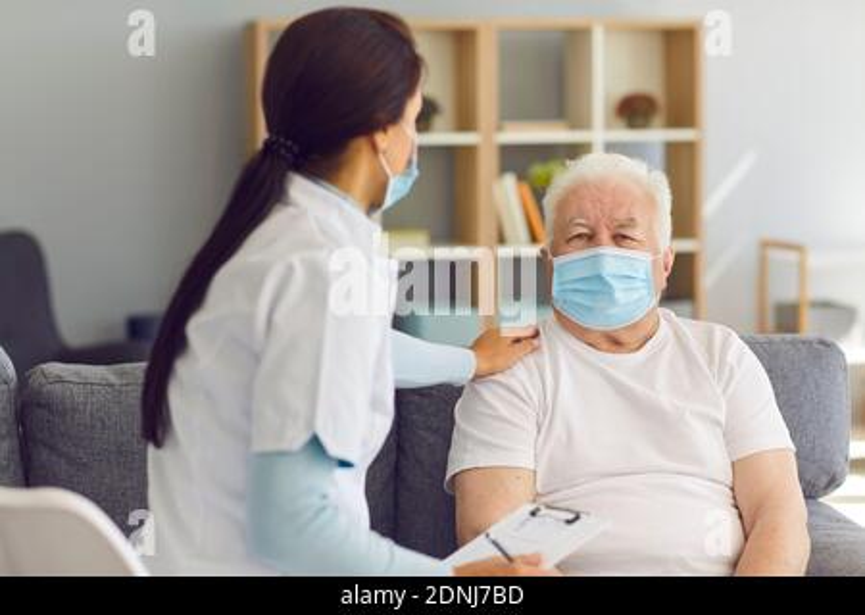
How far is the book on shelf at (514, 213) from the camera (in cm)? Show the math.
Endpoints: (503, 173), (520, 245)
True size ≈ 22.8 cm
Apparent size = √((520 − 503)² + (245 − 173)²) = 74 px
Focal length ≈ 1570 px
Distance = focal length × true size ÷ apparent size = 1570 × 22.8 ÷ 74 = 483.7 cm
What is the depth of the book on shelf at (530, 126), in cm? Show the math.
Endpoints: (500, 126), (569, 124)
True size ≈ 21.6 cm
Apparent size = √((569 − 500)² + (126 − 124)²) = 69 px
Distance = focal length × true size ÷ apparent size = 1570 × 21.6 ÷ 69 = 491.5 cm
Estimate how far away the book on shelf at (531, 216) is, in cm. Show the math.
Endpoints: (523, 180), (541, 244)
True size ≈ 20.4 cm
Apparent size = √((541 − 523)² + (244 − 180)²) = 66 px
Distance = focal length × true size ÷ apparent size = 1570 × 20.4 ÷ 66 = 485.3 cm
